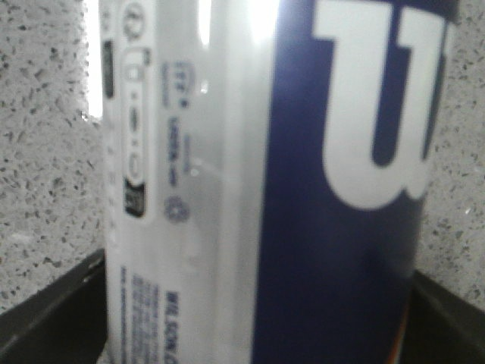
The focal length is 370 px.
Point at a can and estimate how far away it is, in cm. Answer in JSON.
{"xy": [268, 124], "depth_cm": 5.7}
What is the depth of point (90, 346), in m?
0.096
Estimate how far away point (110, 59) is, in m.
0.067
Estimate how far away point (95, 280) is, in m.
0.097
